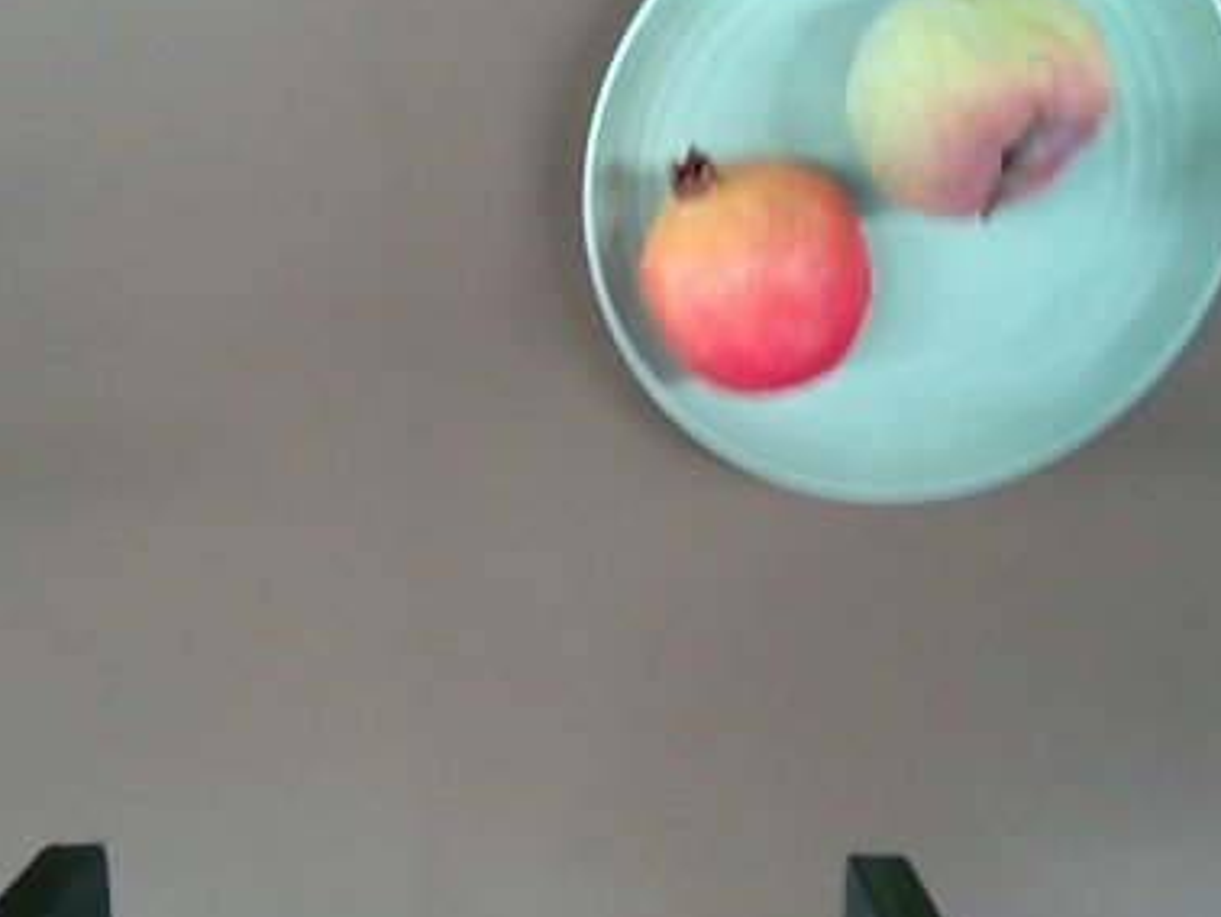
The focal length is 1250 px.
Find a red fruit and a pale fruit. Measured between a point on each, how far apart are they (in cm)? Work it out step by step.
Red fruit: at (757, 276), depth ≈ 38.3 cm
Pale fruit: at (980, 95), depth ≈ 36.8 cm
Gap across the image ≈ 8.2 cm
Depth gap = 38.3 - 36.8 = 1.5 cm
Distance = √(gap across the image² + depth gap²) = √(8.2² + 1.5²) = 8.3 cm
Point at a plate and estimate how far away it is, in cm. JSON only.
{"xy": [1051, 353], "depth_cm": 45.9}
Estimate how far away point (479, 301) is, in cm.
46.6
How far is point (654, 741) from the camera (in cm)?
53.4
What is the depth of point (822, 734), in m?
0.530
